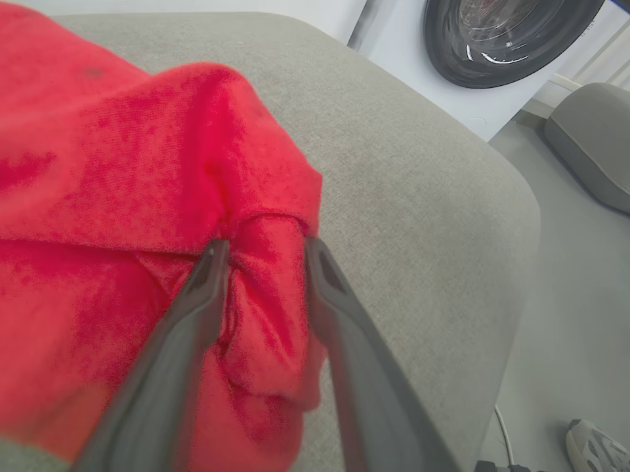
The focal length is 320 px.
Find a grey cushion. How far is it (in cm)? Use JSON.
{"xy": [620, 150], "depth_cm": 125.6}
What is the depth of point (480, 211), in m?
0.300
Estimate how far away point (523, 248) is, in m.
0.302
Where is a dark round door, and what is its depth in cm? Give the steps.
Position in the image: (503, 39)
Endpoints: (424, 44), (571, 44)
Size in pixels = 571 − 424 = 147 px
Real size ≈ 33.2 cm
Distance = focal length × real size ÷ size in pixels = 320 × 33.2 ÷ 147 = 72.3 cm
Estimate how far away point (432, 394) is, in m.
0.167
